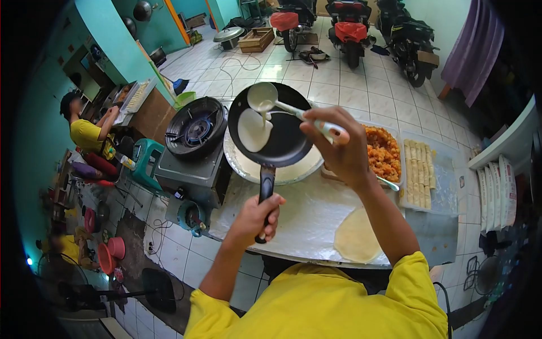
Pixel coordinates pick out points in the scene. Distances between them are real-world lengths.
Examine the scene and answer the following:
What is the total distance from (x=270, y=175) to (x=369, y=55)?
2584 mm

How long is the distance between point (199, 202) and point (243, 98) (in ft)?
1.157

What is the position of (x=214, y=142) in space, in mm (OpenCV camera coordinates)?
(-198, -89, 505)

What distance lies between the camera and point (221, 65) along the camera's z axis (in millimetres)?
2023

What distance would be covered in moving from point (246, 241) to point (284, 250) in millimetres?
207

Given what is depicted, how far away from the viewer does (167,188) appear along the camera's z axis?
543mm

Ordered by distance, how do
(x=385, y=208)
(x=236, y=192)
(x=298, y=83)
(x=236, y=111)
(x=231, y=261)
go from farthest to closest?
(x=298, y=83) > (x=236, y=192) > (x=236, y=111) > (x=231, y=261) > (x=385, y=208)

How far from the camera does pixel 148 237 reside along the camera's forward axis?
1207 mm

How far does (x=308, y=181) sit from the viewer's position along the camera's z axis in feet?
1.766

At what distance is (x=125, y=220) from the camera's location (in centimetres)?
135.0

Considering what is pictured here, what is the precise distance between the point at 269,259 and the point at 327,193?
0.309m

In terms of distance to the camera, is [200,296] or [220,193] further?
[220,193]

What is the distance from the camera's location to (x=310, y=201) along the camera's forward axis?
51.4 cm

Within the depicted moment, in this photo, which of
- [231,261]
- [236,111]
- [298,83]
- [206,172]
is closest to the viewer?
[231,261]

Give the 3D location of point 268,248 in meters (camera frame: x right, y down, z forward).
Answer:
(-0.032, 0.226, 0.479)

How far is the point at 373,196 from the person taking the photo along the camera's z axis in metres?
0.251

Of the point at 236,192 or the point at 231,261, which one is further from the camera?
the point at 236,192

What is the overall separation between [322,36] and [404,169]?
2846 mm

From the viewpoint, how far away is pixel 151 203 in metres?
1.387

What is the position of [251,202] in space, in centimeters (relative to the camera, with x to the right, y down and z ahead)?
(-5.2, 6.0, 33.3)

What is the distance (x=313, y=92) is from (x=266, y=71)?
3139 millimetres

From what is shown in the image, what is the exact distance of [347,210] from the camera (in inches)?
19.19

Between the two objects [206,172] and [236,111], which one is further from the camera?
[206,172]
